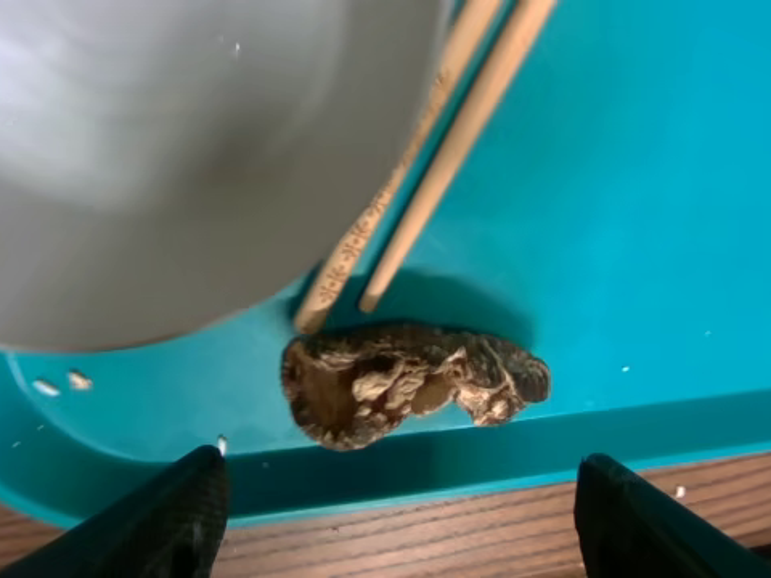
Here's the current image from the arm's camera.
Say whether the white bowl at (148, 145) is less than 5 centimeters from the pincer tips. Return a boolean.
False
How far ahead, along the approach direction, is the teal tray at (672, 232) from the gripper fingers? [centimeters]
Approximately 7.1 centimeters.
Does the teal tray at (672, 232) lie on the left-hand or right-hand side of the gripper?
Right.
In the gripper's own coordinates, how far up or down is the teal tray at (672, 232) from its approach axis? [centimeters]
2.2 centimeters up.
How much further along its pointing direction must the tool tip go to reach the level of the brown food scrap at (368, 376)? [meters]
Approximately 0.034 meters.
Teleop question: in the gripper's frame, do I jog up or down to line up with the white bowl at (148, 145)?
Up.
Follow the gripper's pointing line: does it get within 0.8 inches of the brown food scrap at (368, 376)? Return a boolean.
True
